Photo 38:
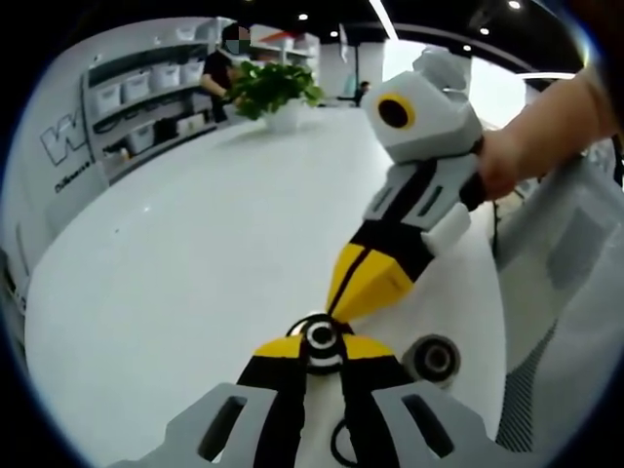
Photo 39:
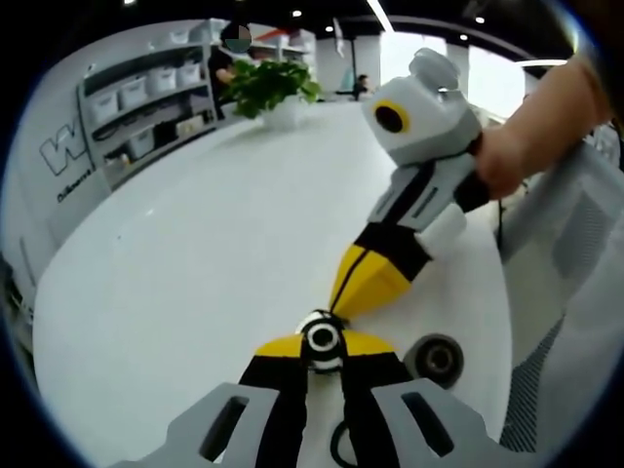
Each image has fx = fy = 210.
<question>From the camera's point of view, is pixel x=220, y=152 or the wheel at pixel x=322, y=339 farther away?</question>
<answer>Pixel x=220, y=152</answer>
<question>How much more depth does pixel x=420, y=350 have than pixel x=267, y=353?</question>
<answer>2.4cm</answer>
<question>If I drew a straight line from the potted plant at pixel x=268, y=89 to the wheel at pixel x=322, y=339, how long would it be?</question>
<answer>72.5cm</answer>
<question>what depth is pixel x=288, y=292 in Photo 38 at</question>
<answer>17.2cm</answer>
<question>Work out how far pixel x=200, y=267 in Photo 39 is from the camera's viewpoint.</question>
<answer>19.9cm</answer>
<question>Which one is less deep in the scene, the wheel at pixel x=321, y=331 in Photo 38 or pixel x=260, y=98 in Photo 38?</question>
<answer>The wheel at pixel x=321, y=331 in Photo 38</answer>
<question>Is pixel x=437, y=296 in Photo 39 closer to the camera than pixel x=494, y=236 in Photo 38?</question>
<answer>Yep</answer>
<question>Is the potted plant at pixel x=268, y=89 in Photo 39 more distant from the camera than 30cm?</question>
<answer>Yep</answer>
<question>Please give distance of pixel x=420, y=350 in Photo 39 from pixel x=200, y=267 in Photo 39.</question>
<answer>21.8cm</answer>
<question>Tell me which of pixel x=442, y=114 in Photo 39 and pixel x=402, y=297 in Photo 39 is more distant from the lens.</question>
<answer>Pixel x=402, y=297 in Photo 39</answer>
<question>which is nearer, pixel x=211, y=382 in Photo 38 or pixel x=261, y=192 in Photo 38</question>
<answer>Pixel x=211, y=382 in Photo 38</answer>
